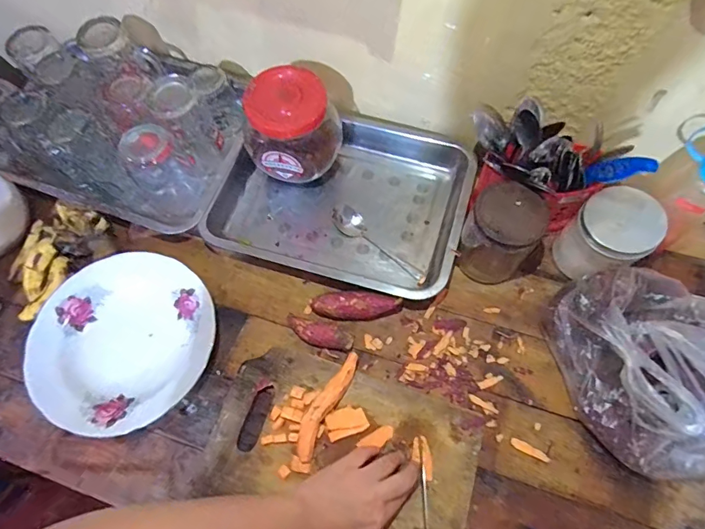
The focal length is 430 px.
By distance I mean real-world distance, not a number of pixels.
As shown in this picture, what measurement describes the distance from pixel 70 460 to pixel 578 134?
73.7 centimetres

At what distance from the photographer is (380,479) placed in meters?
0.432

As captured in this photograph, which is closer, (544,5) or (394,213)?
(544,5)

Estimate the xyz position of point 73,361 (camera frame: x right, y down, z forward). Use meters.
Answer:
(-0.345, 0.120, 0.530)

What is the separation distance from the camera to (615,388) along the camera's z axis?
0.476m

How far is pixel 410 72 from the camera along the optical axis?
1.873 feet

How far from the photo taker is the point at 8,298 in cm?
59.8

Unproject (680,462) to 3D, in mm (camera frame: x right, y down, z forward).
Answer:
(349, 210, 456)

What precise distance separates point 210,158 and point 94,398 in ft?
1.197

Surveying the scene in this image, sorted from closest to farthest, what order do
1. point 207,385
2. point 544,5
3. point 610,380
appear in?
point 544,5 → point 610,380 → point 207,385

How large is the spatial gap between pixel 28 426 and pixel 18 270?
20.6 centimetres

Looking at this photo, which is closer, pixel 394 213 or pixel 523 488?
pixel 523 488

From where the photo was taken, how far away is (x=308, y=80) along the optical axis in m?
0.534

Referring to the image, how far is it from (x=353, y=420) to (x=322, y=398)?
0.157ft

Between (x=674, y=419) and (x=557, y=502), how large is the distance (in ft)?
0.507

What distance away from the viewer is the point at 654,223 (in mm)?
486

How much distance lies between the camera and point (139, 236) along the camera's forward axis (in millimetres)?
632

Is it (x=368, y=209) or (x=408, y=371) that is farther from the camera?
(x=368, y=209)

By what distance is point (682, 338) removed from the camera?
1.423 feet

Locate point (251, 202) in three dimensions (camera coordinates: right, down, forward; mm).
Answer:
(-151, -93, 645)

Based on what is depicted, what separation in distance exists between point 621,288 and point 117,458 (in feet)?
2.005

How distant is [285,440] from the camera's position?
0.492 meters

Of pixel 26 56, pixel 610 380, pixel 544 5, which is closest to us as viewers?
pixel 544 5
